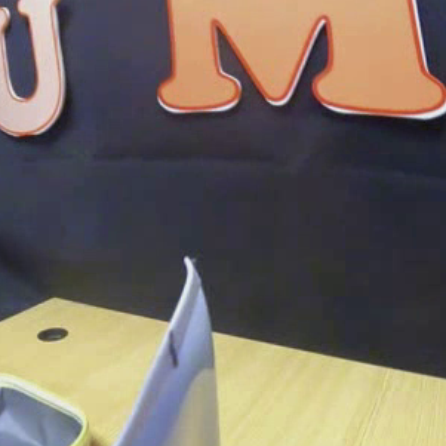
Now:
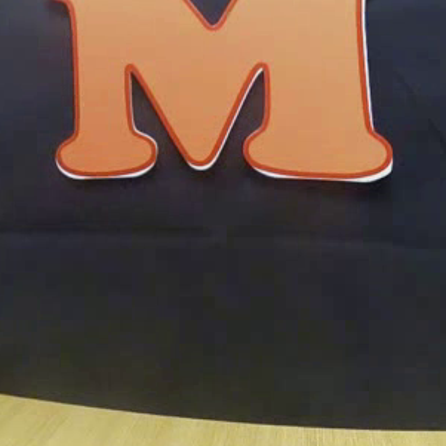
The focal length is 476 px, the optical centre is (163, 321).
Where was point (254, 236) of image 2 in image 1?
[326, 167]
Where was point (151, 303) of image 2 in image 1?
[238, 226]
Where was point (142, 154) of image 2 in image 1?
[228, 92]
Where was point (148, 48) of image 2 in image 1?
[229, 5]
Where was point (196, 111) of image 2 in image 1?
[271, 57]
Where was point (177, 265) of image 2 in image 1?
[259, 192]
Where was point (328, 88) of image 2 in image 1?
[385, 33]
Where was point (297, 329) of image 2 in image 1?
[366, 259]
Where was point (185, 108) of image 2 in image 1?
[262, 54]
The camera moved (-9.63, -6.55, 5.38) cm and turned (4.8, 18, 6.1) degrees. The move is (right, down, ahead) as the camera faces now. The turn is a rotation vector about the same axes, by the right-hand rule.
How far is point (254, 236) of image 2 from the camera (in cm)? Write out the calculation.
Match in image 1: (326, 167)
Lens distortion: too large to triangulate
Depth ≈ 50.0 cm
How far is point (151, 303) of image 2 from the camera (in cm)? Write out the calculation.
Match in image 1: (238, 226)
Lens distortion: too large to triangulate
Depth ≈ 57.5 cm
